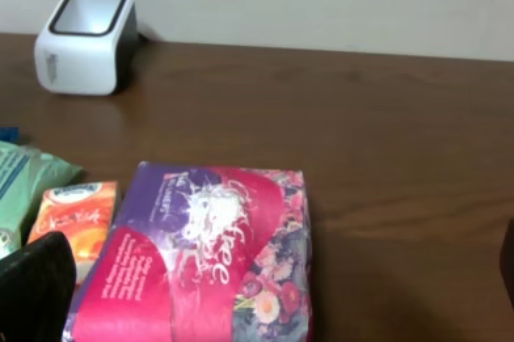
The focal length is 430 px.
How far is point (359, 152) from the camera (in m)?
0.407
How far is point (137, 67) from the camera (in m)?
0.531
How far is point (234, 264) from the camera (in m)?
0.221
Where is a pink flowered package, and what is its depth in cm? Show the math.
Location: (196, 282)
Edges: (101, 254), (310, 254)
Size in pixels = 310 − 101 = 209 px
True size ≈ 11.2 cm
Distance = focal length × true size / size in pixels = 430 × 11.2 / 209 = 23.0 cm
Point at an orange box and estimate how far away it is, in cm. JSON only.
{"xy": [76, 205], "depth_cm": 28.9}
